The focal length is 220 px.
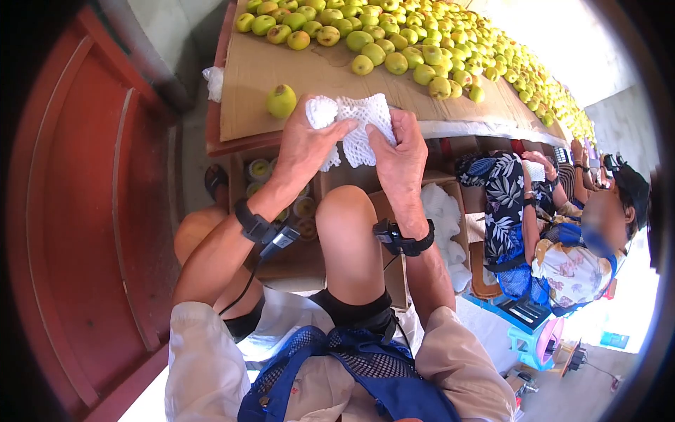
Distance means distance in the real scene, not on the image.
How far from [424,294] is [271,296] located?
31.5cm

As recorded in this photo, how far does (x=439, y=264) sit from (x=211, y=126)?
0.54 metres

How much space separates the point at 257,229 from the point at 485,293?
823mm

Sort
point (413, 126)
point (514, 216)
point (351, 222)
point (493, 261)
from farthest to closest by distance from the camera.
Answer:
point (493, 261) > point (514, 216) > point (351, 222) > point (413, 126)

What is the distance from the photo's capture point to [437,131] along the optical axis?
1.574 feet

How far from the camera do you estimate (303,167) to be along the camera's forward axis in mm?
264

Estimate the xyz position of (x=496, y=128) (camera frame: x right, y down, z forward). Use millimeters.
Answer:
(525, -276, 534)

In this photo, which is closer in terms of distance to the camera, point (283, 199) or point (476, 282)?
point (283, 199)

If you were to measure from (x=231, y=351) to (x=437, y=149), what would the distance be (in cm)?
106.8

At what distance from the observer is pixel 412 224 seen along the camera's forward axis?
0.30 m

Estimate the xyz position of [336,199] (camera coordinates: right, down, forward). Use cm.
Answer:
(-0.1, -1.9, 35.8)

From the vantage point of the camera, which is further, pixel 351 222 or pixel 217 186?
pixel 217 186

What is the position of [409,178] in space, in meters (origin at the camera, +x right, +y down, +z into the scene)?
(0.095, -0.043, 0.273)

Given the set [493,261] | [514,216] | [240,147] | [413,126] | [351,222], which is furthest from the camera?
[493,261]

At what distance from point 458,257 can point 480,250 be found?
0.14 m

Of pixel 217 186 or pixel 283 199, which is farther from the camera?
pixel 217 186

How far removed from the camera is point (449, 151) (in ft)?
2.86

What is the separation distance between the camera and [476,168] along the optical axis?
0.60 metres

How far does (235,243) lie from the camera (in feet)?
0.87

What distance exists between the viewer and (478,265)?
68.0cm

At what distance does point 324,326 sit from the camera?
0.43 m

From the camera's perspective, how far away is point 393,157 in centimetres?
27.3

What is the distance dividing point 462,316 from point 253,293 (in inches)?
40.79
